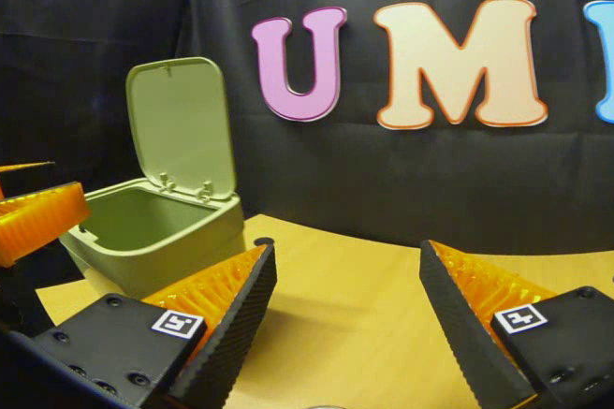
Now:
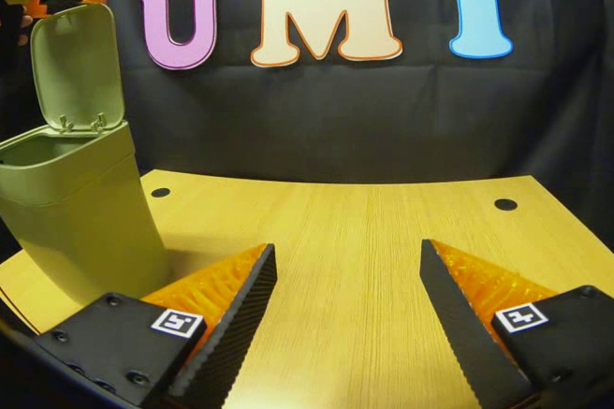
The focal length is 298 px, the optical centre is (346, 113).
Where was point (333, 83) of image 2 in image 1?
[468, 151]
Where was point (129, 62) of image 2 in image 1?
[243, 108]
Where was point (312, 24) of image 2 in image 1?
[447, 83]
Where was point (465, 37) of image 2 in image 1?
[613, 99]
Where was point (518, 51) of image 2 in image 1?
out of view
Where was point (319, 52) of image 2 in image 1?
[455, 116]
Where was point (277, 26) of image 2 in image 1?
[408, 83]
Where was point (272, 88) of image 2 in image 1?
[400, 151]
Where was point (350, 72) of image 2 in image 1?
[488, 139]
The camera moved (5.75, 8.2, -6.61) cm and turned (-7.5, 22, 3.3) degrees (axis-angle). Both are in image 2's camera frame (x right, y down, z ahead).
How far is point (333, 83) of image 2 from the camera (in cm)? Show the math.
Same point in image 1: (468, 151)
Lens distortion: too large to triangulate
Depth ≈ 71.5 cm
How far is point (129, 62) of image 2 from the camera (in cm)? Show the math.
Same point in image 1: (243, 108)
Lens distortion: too large to triangulate
Depth ≈ 71.1 cm
